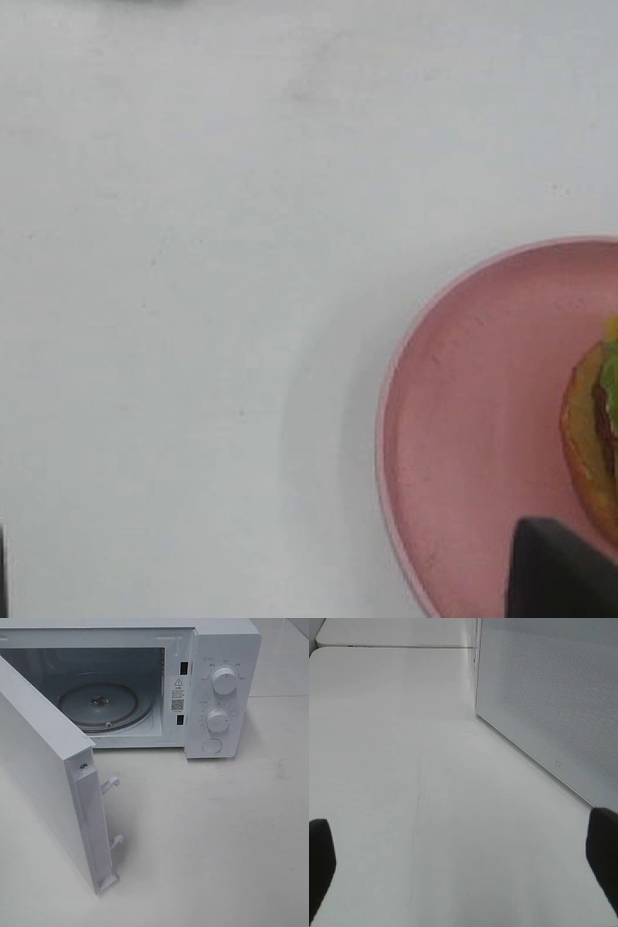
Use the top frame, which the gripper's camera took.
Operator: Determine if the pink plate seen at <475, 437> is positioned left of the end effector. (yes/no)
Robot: No
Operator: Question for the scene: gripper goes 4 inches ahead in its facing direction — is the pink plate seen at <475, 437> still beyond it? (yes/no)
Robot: Yes
